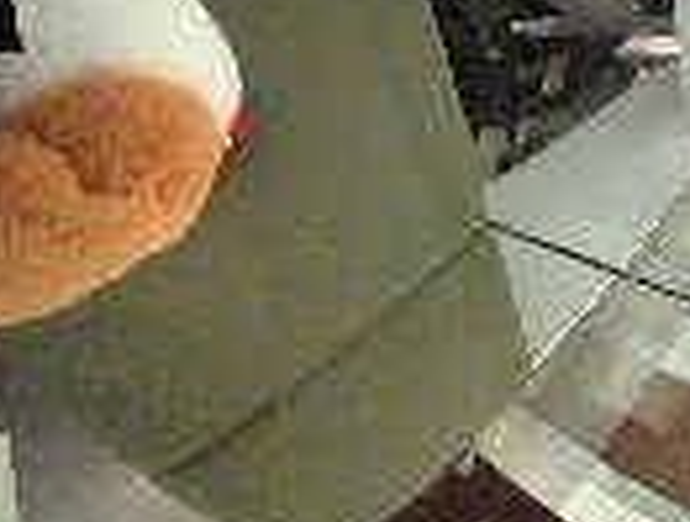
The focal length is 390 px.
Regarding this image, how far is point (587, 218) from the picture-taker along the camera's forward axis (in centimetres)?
278.1

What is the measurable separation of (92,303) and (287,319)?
0.257 meters

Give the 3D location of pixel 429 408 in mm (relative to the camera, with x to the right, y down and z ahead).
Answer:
(165, 317, 823)

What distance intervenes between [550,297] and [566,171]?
1.775 meters

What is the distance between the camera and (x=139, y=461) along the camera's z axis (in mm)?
558

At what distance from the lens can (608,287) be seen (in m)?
2.164

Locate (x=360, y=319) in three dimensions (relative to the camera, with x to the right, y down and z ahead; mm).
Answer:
(24, 94, 649)

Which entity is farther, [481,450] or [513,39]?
[513,39]

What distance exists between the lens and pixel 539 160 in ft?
12.404

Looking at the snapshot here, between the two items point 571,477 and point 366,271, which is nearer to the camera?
point 366,271

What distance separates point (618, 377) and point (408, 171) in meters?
2.160

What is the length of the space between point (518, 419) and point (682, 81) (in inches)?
181.86

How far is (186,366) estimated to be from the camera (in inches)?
21.19

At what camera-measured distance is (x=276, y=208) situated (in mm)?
515

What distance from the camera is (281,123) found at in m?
0.474

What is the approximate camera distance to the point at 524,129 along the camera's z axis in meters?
5.242

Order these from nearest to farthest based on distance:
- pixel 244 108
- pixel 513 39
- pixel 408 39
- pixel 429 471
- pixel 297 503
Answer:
pixel 244 108, pixel 408 39, pixel 297 503, pixel 429 471, pixel 513 39

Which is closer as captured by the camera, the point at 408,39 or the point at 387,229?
the point at 408,39

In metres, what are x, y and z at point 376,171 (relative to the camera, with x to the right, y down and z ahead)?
(0.044, -0.128, 0.563)

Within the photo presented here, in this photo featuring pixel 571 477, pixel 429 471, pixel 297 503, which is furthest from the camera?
pixel 571 477

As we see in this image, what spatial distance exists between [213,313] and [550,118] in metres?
6.007

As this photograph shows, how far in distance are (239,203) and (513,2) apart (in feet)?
21.596

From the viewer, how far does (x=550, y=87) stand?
5365mm
